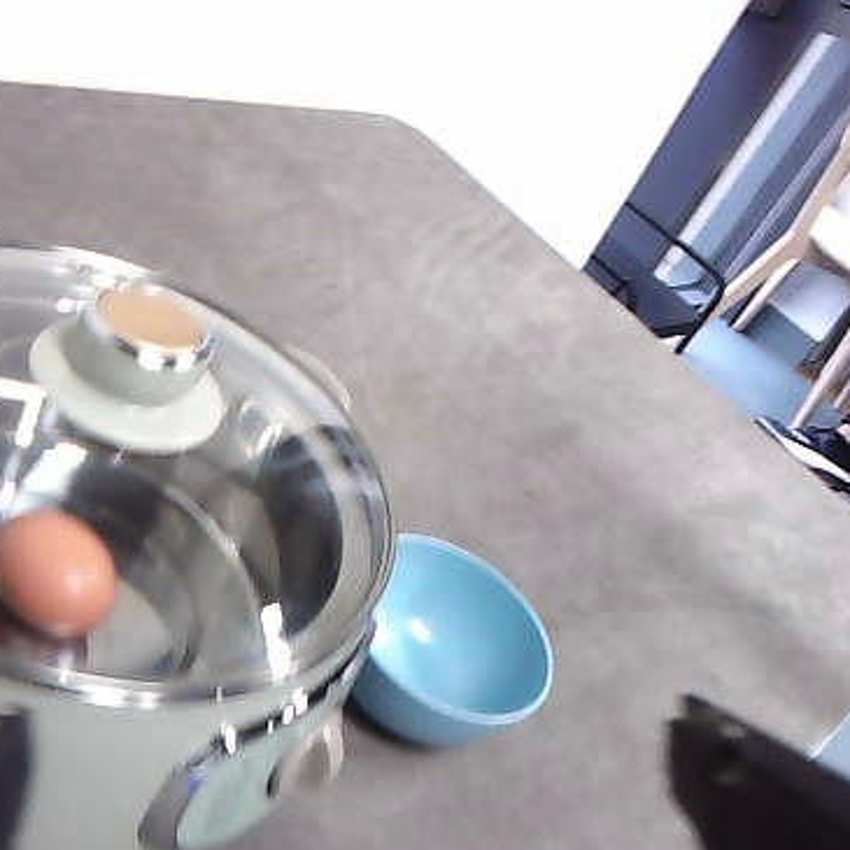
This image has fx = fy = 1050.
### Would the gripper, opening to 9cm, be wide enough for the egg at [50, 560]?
yes

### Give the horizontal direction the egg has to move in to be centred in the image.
right

